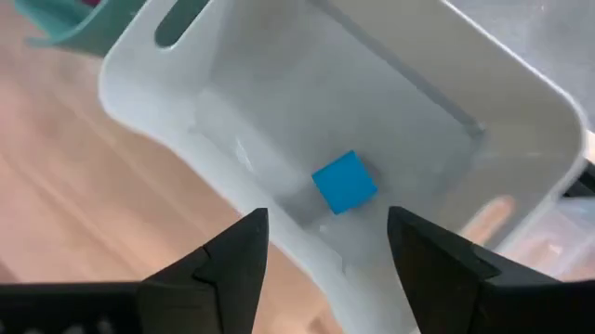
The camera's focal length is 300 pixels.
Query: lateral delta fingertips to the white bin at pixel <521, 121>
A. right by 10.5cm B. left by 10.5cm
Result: A.
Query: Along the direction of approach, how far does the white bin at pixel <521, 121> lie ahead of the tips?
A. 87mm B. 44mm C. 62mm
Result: C.
